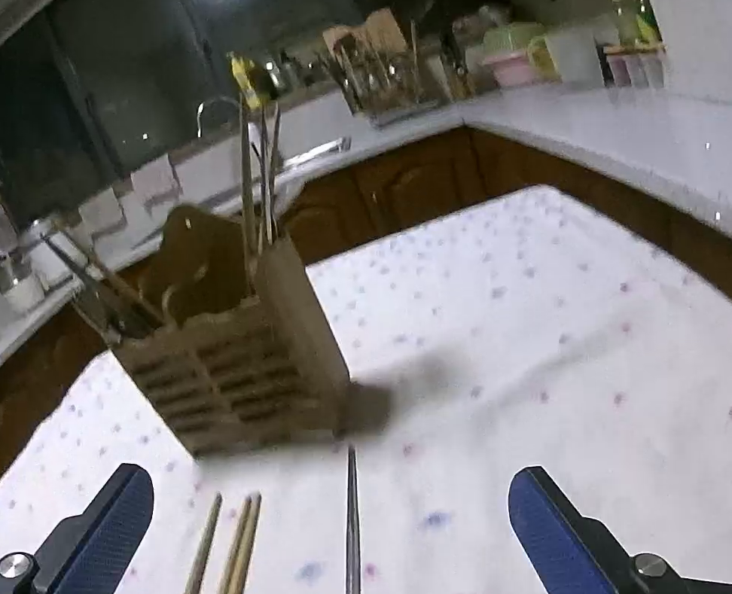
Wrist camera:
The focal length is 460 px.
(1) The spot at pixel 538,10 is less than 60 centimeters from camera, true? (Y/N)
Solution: N.
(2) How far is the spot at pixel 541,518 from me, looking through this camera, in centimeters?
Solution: It's 8.9 centimeters away.
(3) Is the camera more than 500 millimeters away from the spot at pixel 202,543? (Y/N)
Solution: N.
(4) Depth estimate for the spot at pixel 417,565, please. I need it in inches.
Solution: I'd say 8.0 inches.
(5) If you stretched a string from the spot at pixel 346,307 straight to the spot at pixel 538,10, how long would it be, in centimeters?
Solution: Looks like 166.4 centimeters.
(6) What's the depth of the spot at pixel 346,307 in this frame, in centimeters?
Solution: Maybe 50.4 centimeters.
